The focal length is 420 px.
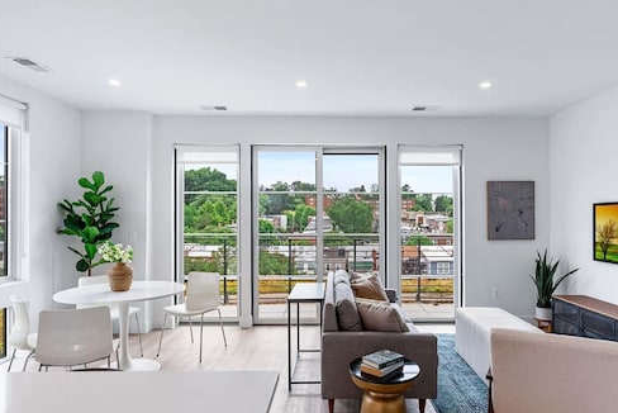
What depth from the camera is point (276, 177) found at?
546 centimetres

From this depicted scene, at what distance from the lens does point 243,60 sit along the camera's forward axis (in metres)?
3.52

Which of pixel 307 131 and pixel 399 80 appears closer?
pixel 399 80

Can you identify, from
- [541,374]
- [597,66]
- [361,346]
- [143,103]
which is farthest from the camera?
[143,103]

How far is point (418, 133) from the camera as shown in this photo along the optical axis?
530 centimetres

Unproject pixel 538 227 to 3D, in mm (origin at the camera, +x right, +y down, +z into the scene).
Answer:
(2937, 267, 5120)

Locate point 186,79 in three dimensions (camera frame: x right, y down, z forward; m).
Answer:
(-1.13, -1.18, 4.03)

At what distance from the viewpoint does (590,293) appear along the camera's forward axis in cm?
425

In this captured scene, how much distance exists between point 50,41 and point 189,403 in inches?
126

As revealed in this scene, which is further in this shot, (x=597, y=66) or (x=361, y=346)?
(x=597, y=66)

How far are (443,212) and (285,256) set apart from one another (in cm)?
217

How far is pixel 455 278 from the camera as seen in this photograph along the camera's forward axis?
5349mm

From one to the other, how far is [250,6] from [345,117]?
274 cm

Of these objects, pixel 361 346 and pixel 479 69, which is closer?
pixel 361 346

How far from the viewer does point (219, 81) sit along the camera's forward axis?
4081mm

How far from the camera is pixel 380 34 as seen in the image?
3.01 meters

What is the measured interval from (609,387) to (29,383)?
2.33 meters

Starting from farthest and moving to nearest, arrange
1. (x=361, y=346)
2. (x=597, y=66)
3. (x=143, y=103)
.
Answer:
(x=143, y=103) → (x=597, y=66) → (x=361, y=346)

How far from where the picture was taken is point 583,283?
4391 millimetres

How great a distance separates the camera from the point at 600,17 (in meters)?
2.66

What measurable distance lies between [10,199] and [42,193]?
0.31 meters

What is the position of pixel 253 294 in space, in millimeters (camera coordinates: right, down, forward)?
(-700, 1139, 5355)

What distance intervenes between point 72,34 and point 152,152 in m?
2.29
